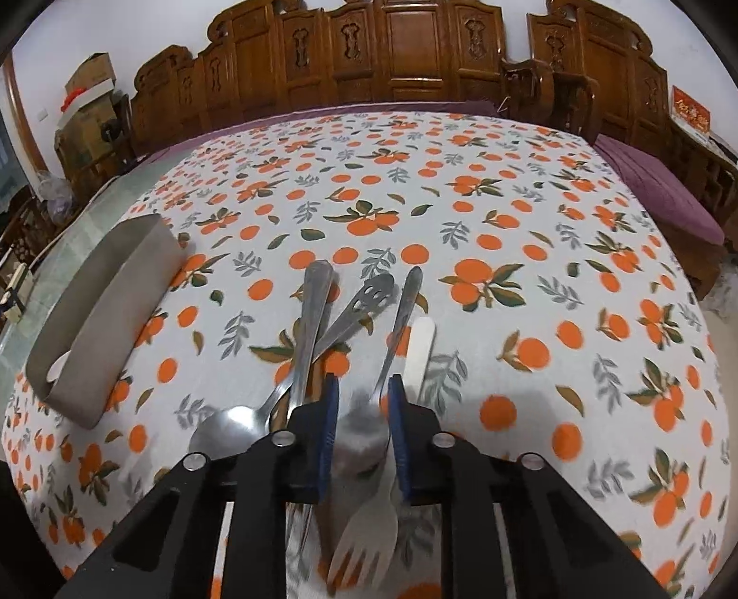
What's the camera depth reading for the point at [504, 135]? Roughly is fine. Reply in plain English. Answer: The point at [504, 135] lies at roughly 15 inches from the camera.
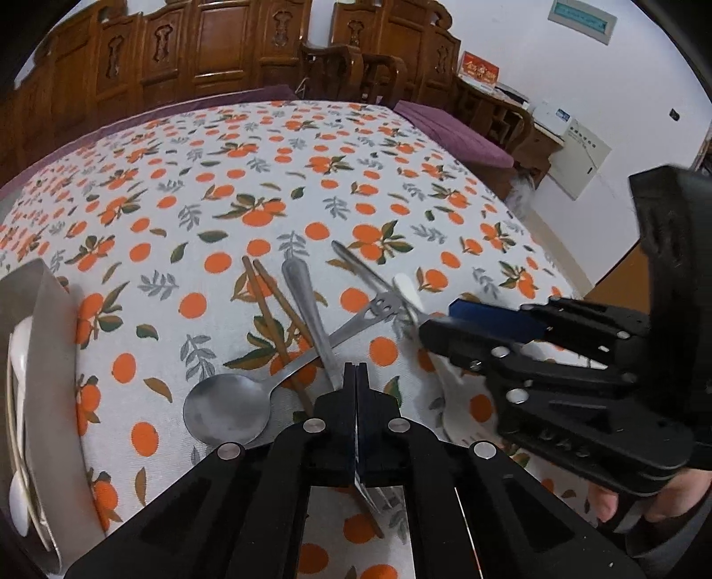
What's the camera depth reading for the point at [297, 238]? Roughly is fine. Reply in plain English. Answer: The point at [297, 238] lies at roughly 9 inches from the camera.
